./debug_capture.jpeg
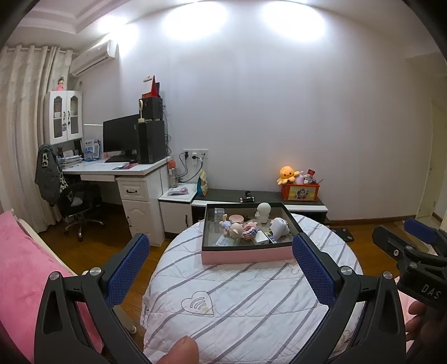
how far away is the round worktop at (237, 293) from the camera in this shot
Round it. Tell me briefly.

The camera is 31 cm from the round worktop at (237, 293).

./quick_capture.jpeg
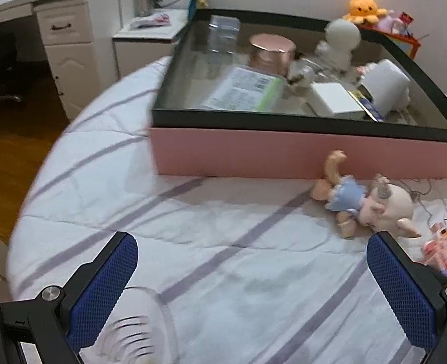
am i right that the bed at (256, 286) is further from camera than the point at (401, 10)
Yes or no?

No.

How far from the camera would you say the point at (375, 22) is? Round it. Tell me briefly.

The camera is 93 cm from the point at (375, 22).

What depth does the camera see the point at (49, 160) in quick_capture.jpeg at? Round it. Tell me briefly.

Close to 21 cm.

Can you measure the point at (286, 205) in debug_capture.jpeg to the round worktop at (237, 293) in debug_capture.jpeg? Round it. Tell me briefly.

Roughly 117 cm.

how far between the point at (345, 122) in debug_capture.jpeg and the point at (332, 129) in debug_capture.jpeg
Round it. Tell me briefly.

Roughly 18 cm.

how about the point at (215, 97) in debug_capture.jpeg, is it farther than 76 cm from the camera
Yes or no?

Yes.

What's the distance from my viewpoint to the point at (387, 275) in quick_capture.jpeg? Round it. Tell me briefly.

Around 8 cm.

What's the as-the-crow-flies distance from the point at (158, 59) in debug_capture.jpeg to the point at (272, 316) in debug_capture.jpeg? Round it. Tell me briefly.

approx 206 cm

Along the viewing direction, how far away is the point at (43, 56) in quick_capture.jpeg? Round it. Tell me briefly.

The camera is 159 cm from the point at (43, 56) in quick_capture.jpeg.

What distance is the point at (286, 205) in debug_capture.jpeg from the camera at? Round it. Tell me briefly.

Maybe 136 cm.

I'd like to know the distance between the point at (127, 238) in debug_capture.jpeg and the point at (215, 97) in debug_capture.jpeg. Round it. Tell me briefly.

I get 162 cm.

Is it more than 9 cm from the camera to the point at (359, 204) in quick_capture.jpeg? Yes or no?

Yes.

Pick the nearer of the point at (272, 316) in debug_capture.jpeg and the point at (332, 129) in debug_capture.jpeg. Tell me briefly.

The point at (272, 316) in debug_capture.jpeg is closest.

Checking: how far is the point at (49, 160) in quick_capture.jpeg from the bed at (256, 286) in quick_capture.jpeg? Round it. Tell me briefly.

It's about 20 cm.

